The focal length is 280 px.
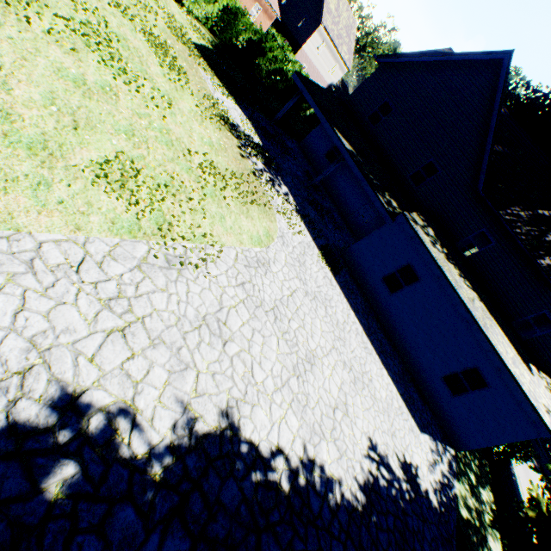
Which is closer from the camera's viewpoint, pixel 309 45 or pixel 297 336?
pixel 297 336

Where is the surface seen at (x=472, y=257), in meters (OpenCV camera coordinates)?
(11.03, -0.99, 15.45)

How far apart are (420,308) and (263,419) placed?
10.0 metres

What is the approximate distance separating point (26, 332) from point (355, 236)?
1812cm

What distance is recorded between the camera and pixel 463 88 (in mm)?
15344

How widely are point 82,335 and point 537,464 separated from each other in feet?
129

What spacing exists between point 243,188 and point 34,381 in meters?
7.95

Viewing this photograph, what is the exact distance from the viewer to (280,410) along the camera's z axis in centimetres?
562

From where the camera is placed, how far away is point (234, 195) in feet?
29.3

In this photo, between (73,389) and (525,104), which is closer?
(73,389)

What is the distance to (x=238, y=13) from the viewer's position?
57.3 ft

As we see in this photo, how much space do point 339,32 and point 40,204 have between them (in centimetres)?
4972

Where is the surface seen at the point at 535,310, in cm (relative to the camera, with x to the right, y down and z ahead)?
(1328, 178, 1409)

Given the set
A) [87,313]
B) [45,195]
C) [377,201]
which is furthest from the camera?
[377,201]

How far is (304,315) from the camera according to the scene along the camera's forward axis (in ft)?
27.2

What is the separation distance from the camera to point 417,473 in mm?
8453

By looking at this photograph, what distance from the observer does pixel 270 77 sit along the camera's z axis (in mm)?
23109

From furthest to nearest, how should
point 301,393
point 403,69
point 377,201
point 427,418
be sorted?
1. point 403,69
2. point 377,201
3. point 427,418
4. point 301,393

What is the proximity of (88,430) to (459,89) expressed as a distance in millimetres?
21361

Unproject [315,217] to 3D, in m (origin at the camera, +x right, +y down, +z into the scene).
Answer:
(2.07, -3.00, 14.24)

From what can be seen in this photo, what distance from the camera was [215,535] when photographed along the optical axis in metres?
3.64

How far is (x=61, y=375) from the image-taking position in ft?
10.9
